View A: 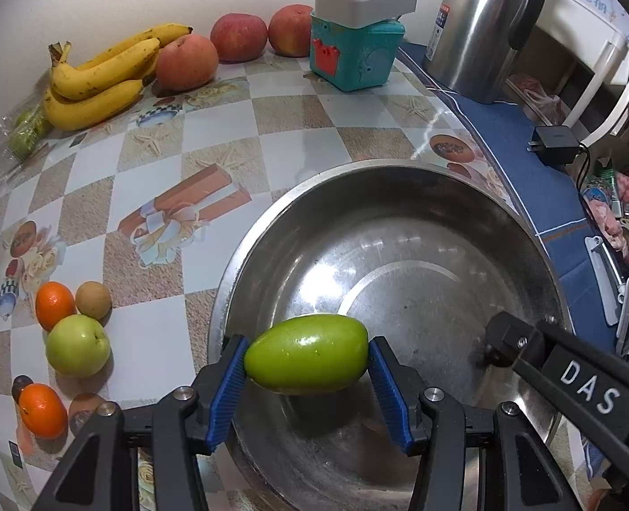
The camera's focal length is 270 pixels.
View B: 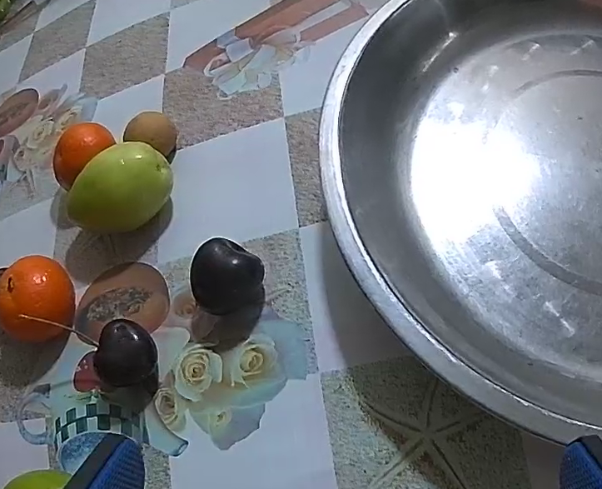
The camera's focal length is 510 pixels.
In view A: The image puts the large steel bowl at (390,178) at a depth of 6.7 inches.
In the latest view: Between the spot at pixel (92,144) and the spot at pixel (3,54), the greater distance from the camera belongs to the spot at pixel (3,54).
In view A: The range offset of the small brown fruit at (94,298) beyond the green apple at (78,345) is 1.0 inches.
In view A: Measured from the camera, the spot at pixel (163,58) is 8.0 inches away.
